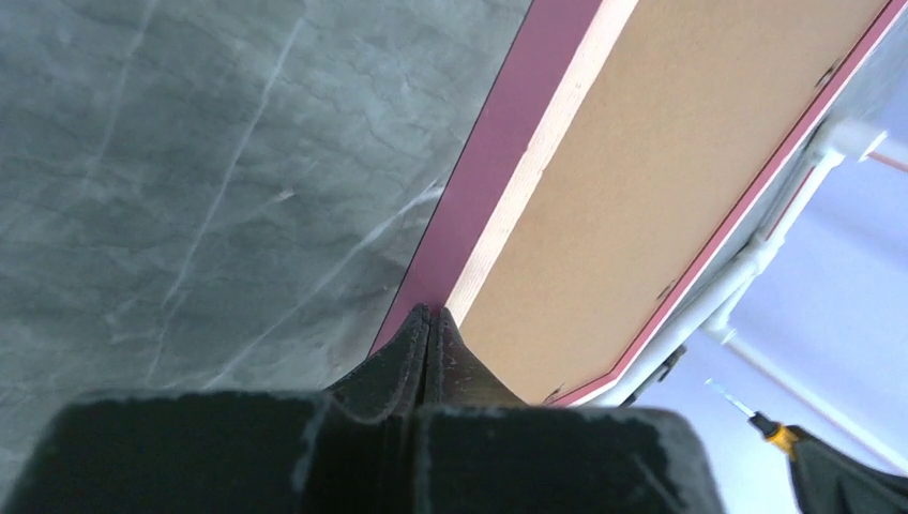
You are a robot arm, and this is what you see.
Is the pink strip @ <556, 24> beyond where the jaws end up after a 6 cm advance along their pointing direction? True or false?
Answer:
False.
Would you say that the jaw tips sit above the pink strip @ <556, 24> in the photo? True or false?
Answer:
False.
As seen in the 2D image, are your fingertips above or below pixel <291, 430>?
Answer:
In the 2D image, the fingertips are above pixel <291, 430>.
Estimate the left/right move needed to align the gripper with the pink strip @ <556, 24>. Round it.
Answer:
Probably 3 cm right.
